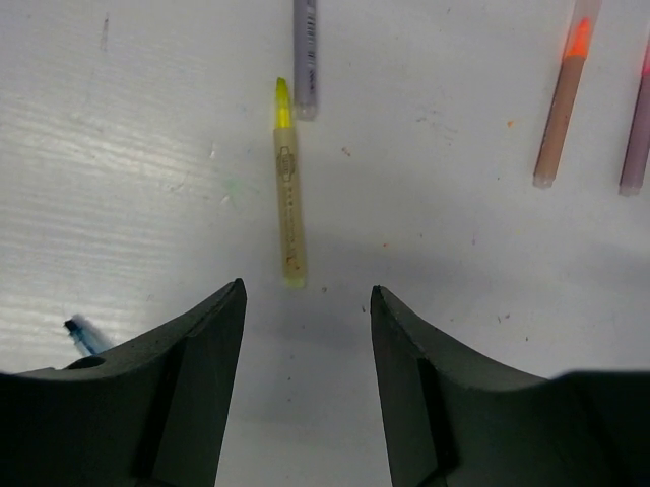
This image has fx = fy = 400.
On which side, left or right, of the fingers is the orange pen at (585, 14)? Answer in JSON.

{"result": "right"}

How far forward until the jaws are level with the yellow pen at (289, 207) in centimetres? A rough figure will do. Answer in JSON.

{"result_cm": 6}

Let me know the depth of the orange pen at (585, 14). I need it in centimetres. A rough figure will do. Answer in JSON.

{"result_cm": 25}

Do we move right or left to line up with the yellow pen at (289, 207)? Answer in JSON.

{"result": "left"}

